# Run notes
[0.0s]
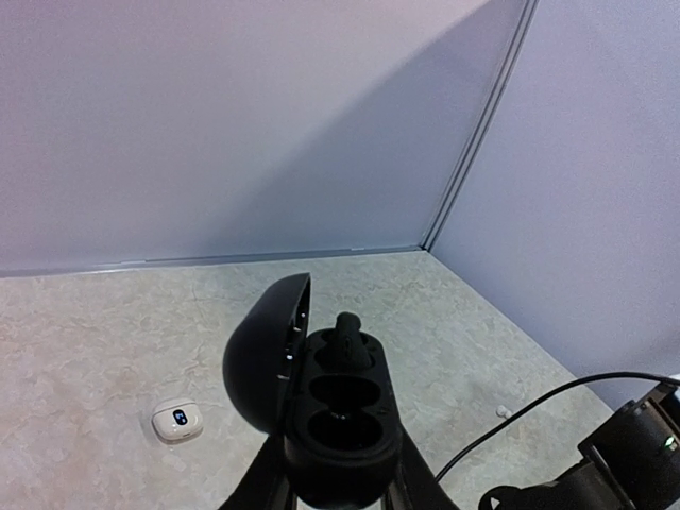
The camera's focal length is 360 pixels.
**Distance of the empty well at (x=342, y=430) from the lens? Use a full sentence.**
The empty well at (x=342, y=430) has a depth from the camera of 0.073 m.

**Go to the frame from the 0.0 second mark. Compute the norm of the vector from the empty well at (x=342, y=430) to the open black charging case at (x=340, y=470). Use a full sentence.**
The 3D distance between the empty well at (x=342, y=430) and the open black charging case at (x=340, y=470) comes to 0.016 m.

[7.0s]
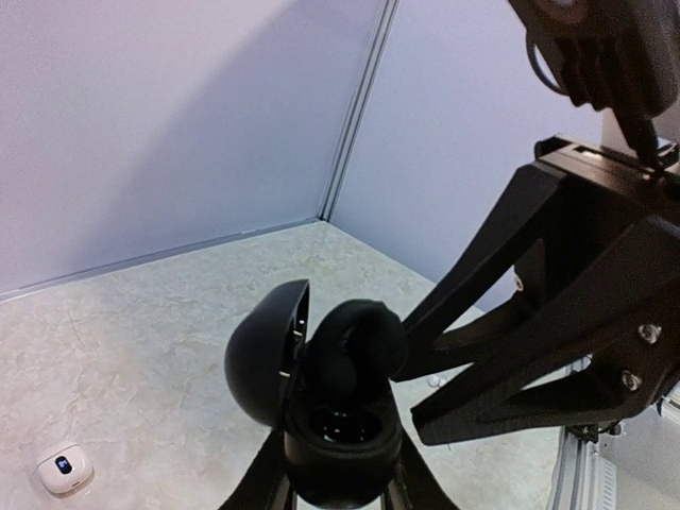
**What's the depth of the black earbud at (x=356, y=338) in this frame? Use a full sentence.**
In camera coordinates, the black earbud at (x=356, y=338) has a depth of 0.083 m.

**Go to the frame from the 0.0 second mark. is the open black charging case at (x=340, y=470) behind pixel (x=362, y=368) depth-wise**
nope

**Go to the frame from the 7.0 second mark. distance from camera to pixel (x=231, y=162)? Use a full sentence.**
The distance from the camera to pixel (x=231, y=162) comes out to 0.672 m.

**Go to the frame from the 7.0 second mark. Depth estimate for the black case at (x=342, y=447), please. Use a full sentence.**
From the lens, the black case at (x=342, y=447) is about 0.059 m away.

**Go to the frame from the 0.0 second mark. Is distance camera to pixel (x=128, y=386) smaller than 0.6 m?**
yep

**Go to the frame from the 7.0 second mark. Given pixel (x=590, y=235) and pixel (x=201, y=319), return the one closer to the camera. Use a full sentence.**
Of the two, pixel (x=590, y=235) and pixel (x=201, y=319), the one nearest the camera is pixel (x=590, y=235).

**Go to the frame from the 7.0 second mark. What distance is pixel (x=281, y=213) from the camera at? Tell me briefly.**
Along the camera's viewing axis, pixel (x=281, y=213) is 0.887 m out.

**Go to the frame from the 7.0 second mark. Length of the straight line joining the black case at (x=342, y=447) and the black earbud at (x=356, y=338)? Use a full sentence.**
Between the black case at (x=342, y=447) and the black earbud at (x=356, y=338), the distance is 0.028 m.

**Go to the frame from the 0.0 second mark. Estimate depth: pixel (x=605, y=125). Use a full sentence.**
Relative to the camera, pixel (x=605, y=125) sits at a depth of 0.659 m.

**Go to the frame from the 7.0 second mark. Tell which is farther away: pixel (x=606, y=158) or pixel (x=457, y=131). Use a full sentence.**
Measured from the camera, the farther of pixel (x=606, y=158) and pixel (x=457, y=131) is pixel (x=457, y=131).

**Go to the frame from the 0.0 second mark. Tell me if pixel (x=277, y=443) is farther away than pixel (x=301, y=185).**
nope

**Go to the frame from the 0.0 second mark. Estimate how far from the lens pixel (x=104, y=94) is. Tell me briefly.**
Along the camera's viewing axis, pixel (x=104, y=94) is 0.391 m out.

